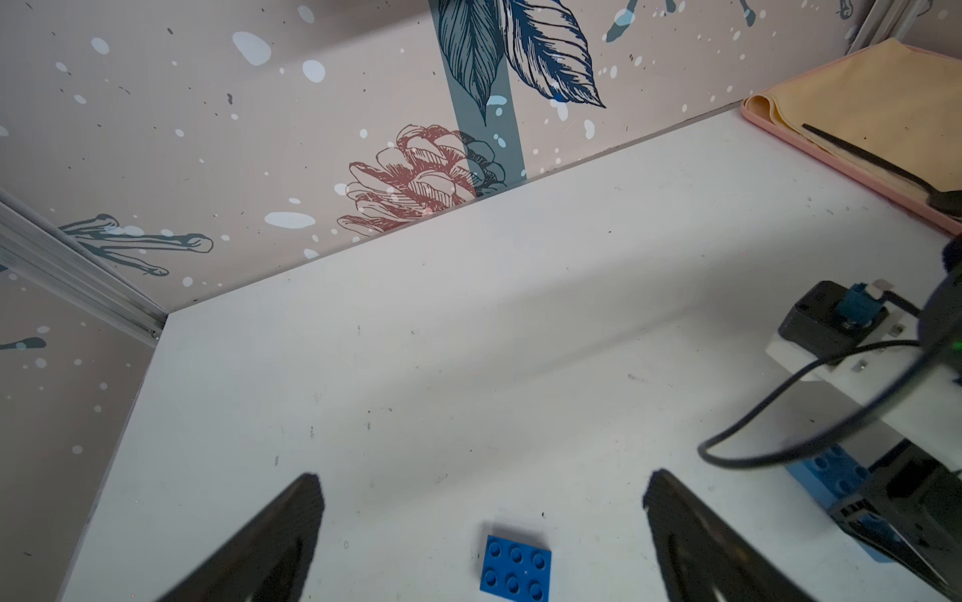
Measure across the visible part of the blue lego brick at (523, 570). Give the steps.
Physical size ≈ 4.7 cm
Edge pixels: (483, 565), (550, 574)
Apparent size = sqrt((550 - 483)^2 + (574 - 565)^2) = 68 px
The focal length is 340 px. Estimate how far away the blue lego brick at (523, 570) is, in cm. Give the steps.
Distance from the camera = focal length * physical size / apparent size = 340 * 4.7 / 68 = 23.5 cm
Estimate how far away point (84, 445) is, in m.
0.412
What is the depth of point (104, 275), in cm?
47.1
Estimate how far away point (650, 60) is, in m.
0.493
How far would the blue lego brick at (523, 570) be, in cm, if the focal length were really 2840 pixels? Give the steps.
Distance from the camera = focal length * physical size / apparent size = 2840 * 4.7 / 68 = 196.3 cm
